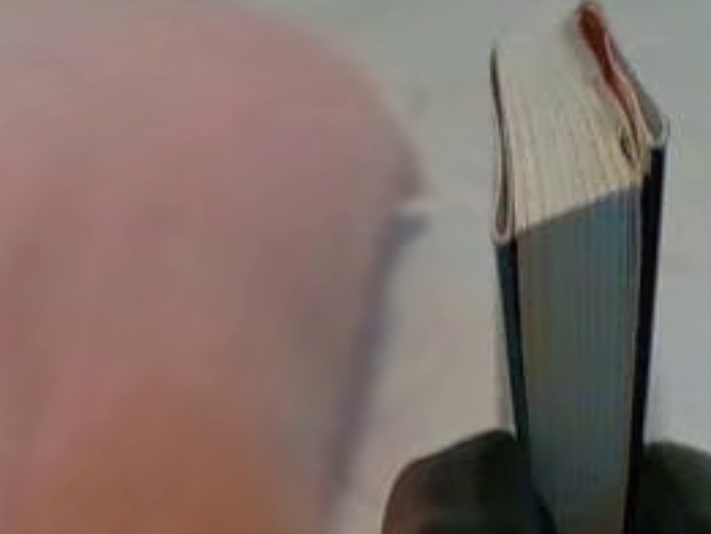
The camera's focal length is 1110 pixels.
Query: I'd like to know the distance between point (619, 287) and point (118, 339). (Unit: centimetres) Roughly is fine. Number only.
Result: 21
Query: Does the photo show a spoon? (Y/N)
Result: N.
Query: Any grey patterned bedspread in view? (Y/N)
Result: N.
Query: Estimate how far from the lens point (562, 347) is. (Unit: centimetres) Roughly is fine. Number only.
Result: 8
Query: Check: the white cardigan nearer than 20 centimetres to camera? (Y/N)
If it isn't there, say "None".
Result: None
Query: What is the true 3D distance from point (412, 480) to the thin book @ (573, 243)? (Unit: centimetres) Roughly is fine. Number only. If it isn't there, say "None".
Result: 2
